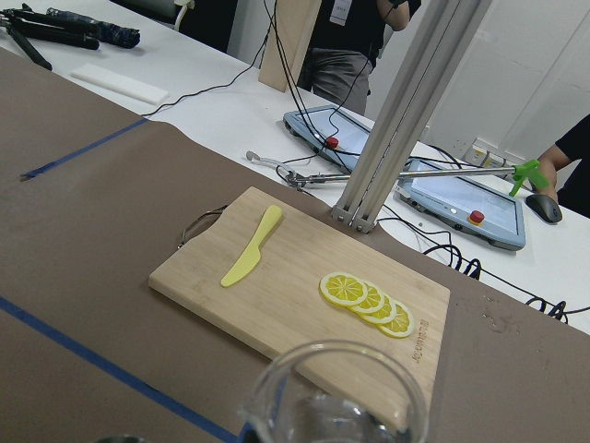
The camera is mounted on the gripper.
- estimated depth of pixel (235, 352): 0.448 m.
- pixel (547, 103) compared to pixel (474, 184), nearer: Pixel (474, 184).
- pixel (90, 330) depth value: 0.420 m.
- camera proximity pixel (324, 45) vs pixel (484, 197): Pixel (484, 197).
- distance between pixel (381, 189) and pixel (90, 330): 0.410 m.
